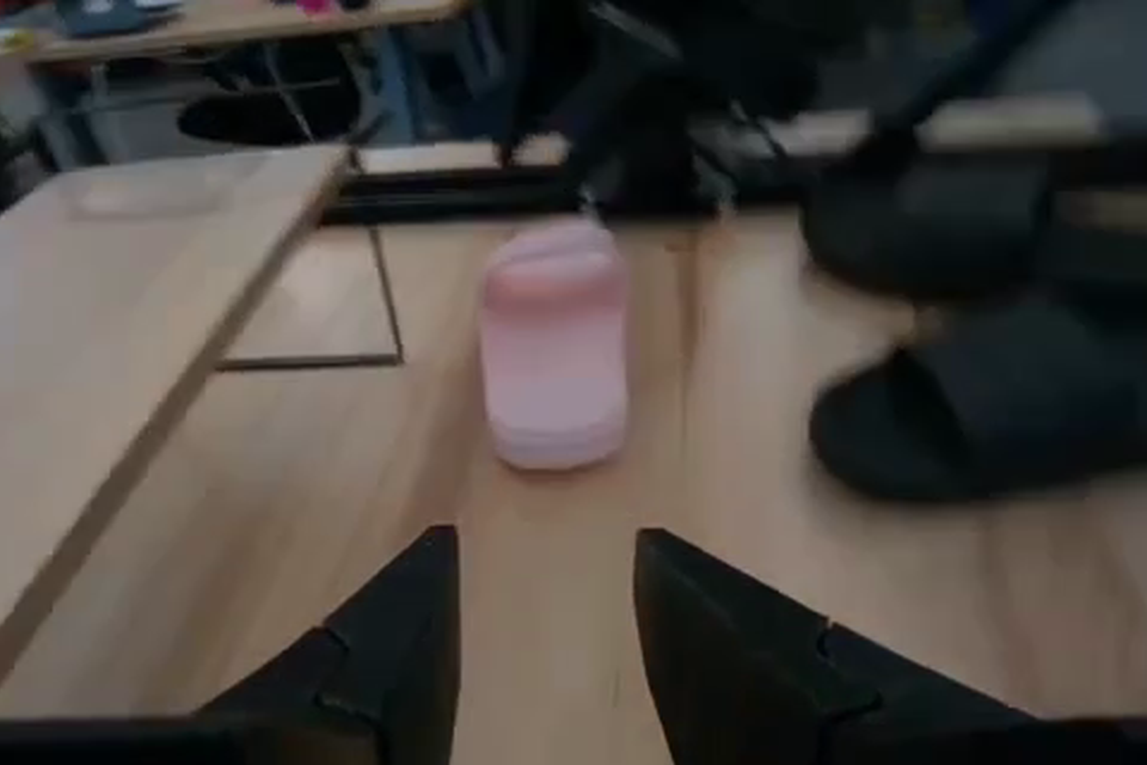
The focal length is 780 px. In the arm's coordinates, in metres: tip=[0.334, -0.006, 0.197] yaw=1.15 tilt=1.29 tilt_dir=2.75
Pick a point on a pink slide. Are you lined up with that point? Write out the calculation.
Pink slide: pixel (555, 278)
Going straight down, the gripper lands: below the image
Gap right in the image: about 0.023 m
Gap up in the image: about 0.376 m
Image right, in the arm's axes = (cos(yaw), sin(yaw)) = (cos(1.15), sin(1.15)) = (0.408, 0.913)
Image up, in the arm's axes = (-sin(yaw), cos(yaw)) = (-0.913, 0.408)
Move = gap right * image right + gap up * image up = 0.023 * (0.408, 0.913) + 0.376 * (-0.913, 0.408) = (-0.334, 0.174) m
Target = tip + move = (0.334, -0.006) + (-0.334, 0.174) = (0.000, 0.168) m
Length of the move = sqrt((-0.334)^2 + 0.174^2) = 0.377 m
Lined up (within 0.02 m)? 0.377 >= 0.02, so no
